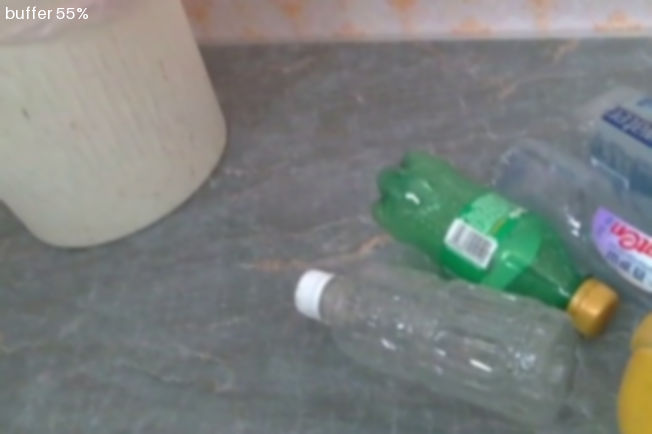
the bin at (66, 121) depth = 0.496 metres
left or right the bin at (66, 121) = Left
